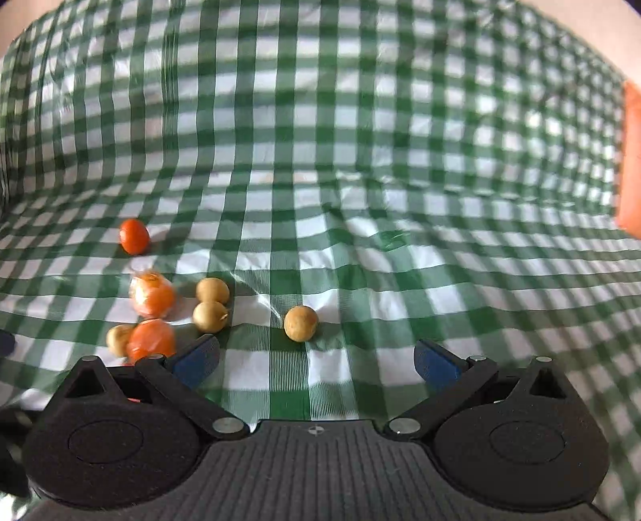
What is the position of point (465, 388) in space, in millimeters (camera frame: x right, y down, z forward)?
(41, 33, 71)

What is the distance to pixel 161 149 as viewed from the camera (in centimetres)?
39.6

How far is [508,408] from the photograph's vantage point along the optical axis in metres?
0.06

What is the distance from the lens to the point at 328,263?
0.28m

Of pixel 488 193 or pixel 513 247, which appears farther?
pixel 488 193

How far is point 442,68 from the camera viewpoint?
362 millimetres

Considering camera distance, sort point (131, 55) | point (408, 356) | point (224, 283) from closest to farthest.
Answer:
point (408, 356) < point (224, 283) < point (131, 55)

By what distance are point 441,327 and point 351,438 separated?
0.20 meters

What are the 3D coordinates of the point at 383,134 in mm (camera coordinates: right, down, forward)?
(98, -200, 408)

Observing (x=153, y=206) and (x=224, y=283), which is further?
(x=153, y=206)

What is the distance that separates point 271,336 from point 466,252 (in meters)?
0.23

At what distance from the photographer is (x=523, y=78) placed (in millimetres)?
357

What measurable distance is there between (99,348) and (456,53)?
58.9 centimetres

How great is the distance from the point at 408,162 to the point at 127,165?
44.8 centimetres

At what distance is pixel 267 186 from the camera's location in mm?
378

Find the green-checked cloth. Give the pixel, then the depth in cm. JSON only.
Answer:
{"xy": [361, 249], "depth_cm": 29.6}

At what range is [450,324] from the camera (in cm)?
22.8

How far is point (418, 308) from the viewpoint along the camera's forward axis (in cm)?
24.2
